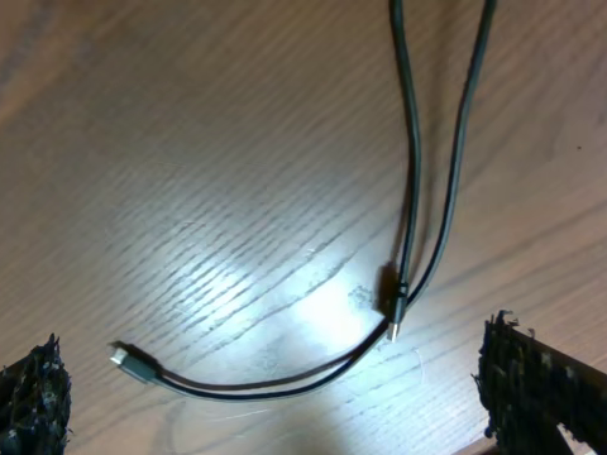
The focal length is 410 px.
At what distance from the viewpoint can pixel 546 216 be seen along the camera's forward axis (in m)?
0.25

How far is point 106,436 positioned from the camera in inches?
9.97

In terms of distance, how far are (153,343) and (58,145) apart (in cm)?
12.1

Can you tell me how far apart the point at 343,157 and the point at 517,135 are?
9.2cm

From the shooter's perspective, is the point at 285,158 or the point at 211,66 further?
the point at 285,158

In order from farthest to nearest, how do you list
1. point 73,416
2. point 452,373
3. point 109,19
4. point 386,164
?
point 452,373 → point 73,416 → point 386,164 → point 109,19

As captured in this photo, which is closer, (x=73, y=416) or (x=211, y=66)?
(x=211, y=66)

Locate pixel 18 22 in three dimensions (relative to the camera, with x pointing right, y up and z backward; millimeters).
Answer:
(-116, 84, -154)

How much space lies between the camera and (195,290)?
22.2 cm

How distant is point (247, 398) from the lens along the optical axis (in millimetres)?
262

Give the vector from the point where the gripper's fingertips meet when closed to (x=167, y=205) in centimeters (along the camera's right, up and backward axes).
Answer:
(-5.8, 4.5, -10.4)

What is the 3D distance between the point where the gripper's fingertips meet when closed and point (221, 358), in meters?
0.16

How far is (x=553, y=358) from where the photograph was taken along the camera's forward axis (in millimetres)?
78

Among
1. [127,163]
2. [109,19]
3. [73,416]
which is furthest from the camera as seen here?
[73,416]

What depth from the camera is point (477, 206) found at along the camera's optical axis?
0.23m

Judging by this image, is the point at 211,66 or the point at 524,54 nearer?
the point at 211,66

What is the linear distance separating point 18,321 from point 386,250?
0.677 feet

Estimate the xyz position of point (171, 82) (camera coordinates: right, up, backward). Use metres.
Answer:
(-0.059, 0.064, -0.176)

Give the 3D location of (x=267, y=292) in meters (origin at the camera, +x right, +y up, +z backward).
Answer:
(-0.021, -0.037, -0.232)

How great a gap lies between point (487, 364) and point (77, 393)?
0.24 m

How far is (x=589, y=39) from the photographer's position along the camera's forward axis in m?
0.21

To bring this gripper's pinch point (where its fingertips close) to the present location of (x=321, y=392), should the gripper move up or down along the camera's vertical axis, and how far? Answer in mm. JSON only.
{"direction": "down", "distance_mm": 74}

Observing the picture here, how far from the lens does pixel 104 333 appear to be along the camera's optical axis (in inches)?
8.73

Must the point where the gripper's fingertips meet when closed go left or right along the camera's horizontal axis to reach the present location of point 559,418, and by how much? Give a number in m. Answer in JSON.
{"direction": "right", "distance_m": 0.051}

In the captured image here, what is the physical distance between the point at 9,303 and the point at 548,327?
0.33 m

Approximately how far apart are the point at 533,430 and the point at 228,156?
6.20 inches

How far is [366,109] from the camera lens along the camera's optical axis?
7.85 inches
